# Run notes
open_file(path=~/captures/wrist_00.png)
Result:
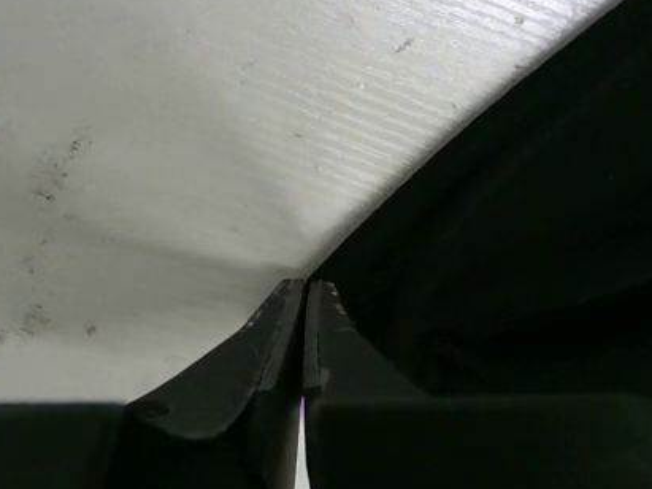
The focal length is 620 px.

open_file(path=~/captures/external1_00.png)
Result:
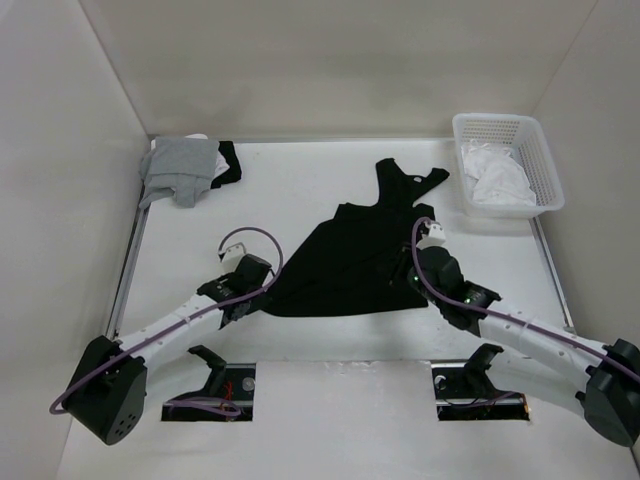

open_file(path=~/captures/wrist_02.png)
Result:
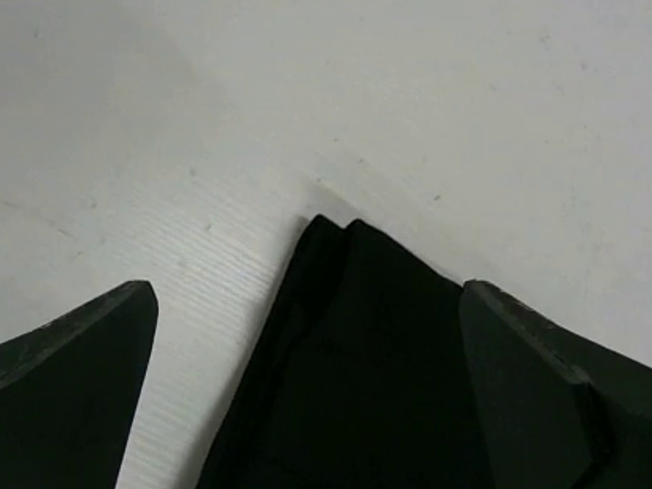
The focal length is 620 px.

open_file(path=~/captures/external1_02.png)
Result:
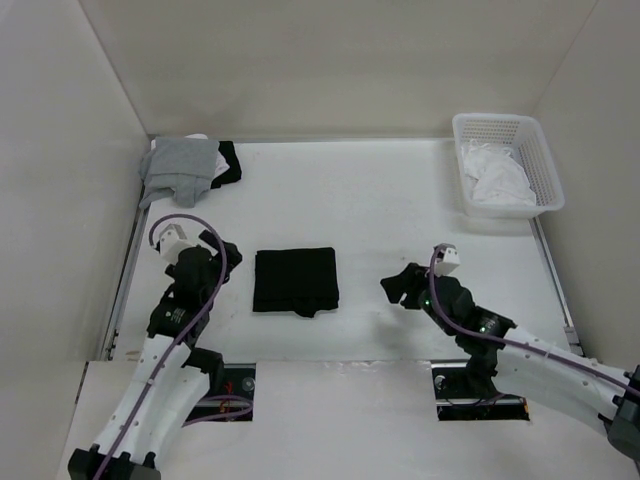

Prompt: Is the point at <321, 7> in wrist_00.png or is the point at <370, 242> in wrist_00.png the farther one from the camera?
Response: Of the point at <321, 7> in wrist_00.png and the point at <370, 242> in wrist_00.png, the one sitting further away is the point at <370, 242> in wrist_00.png.

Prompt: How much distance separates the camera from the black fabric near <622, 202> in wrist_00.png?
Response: The black fabric near <622, 202> in wrist_00.png has a depth from the camera of 6.3in.

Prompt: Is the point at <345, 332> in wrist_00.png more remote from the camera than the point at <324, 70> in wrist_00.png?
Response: no

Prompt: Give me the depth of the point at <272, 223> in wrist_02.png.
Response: The estimated depth of the point at <272, 223> in wrist_02.png from the camera is 11.9in.

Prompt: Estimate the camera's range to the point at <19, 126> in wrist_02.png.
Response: The distance between the lens and the point at <19, 126> in wrist_02.png is 9.7in.

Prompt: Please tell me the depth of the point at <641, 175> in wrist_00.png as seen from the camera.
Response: The point at <641, 175> in wrist_00.png is at a depth of 6.2in.

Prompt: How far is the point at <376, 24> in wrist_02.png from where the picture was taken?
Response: The depth of the point at <376, 24> in wrist_02.png is 13.5in.

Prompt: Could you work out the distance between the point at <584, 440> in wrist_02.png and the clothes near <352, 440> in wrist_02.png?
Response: The direct distance between the point at <584, 440> in wrist_02.png and the clothes near <352, 440> in wrist_02.png works out to 9.8in.

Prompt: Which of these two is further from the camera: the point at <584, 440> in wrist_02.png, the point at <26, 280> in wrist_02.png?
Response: Of the pair the point at <584, 440> in wrist_02.png and the point at <26, 280> in wrist_02.png, the one farther out is the point at <26, 280> in wrist_02.png.

